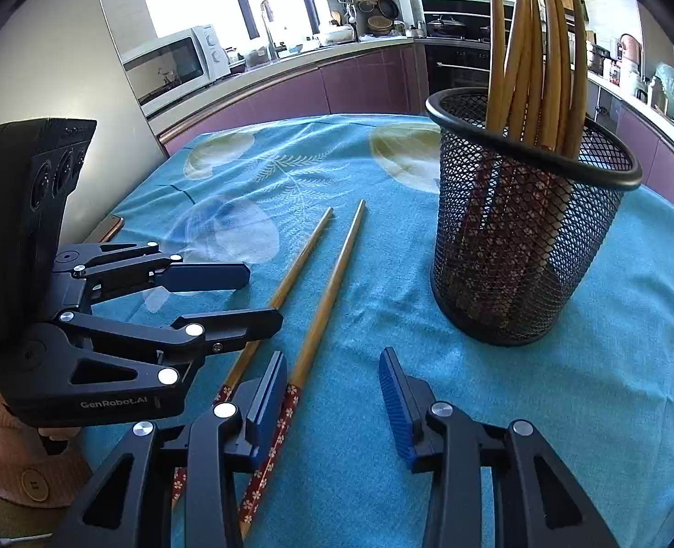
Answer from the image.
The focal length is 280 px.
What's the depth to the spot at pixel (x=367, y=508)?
3.3 in

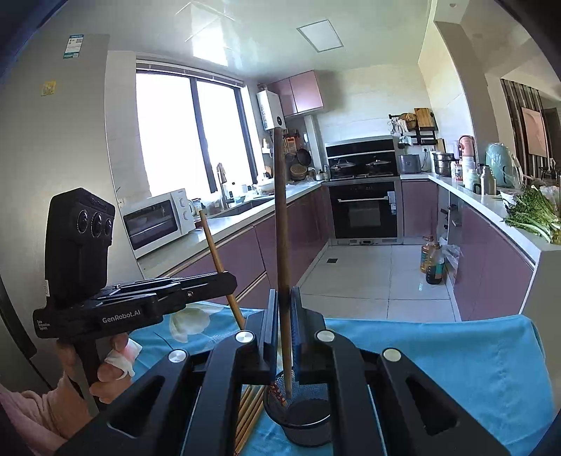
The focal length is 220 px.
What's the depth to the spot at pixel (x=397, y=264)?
74.2 in

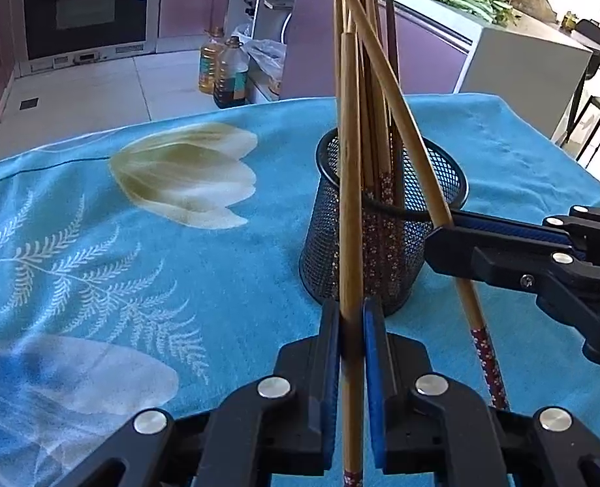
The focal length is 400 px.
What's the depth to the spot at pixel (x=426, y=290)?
11.2 in

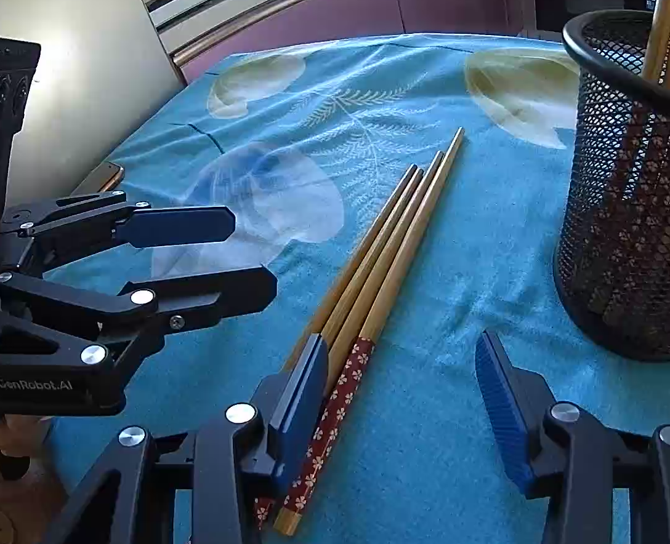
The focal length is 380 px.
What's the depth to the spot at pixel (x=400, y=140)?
8.8 in

